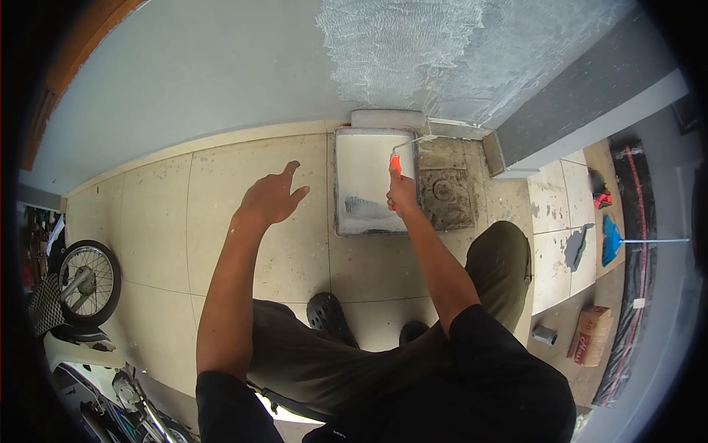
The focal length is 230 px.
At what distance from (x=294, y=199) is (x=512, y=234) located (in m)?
0.536

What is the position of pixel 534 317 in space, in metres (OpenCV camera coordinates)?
(0.873, 0.503, 0.833)

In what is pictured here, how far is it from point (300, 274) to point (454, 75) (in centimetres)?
75.8

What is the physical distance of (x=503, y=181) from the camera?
2.653ft

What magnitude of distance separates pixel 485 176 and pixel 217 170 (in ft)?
3.451

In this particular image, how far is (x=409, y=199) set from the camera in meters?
0.504

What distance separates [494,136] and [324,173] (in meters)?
0.661

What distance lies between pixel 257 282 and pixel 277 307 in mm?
367

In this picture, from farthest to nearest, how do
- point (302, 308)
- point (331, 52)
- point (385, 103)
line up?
point (302, 308) > point (385, 103) > point (331, 52)

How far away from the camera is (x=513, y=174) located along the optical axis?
79.3cm

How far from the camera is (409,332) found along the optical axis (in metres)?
0.670

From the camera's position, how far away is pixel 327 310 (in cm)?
65.8

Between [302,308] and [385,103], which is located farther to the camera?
[302,308]

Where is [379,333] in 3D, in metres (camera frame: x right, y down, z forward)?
(0.055, 0.393, 0.712)

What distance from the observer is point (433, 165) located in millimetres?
794

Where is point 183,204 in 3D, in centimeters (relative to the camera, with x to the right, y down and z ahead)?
(-74.3, -6.1, 71.4)

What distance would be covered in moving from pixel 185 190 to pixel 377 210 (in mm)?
790

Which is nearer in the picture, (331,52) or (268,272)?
(331,52)

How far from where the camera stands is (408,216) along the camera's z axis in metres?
0.497

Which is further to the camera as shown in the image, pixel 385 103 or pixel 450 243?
pixel 450 243

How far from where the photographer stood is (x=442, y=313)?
389mm

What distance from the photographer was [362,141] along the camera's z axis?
0.751 meters

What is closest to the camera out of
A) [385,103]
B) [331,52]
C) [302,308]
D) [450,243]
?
[331,52]
